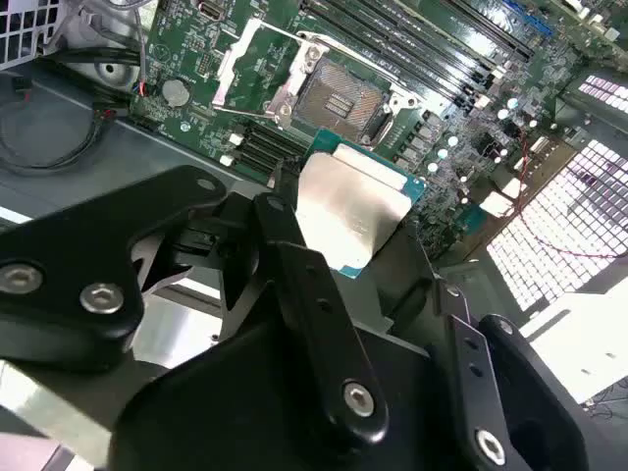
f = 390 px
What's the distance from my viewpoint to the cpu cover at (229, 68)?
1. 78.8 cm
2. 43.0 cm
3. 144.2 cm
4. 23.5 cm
4
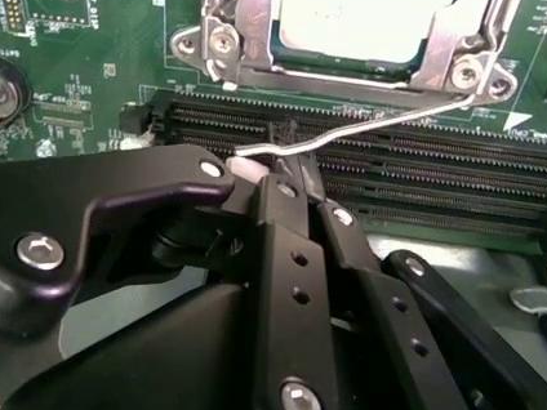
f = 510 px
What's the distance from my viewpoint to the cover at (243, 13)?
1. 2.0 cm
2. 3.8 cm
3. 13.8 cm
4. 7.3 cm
3
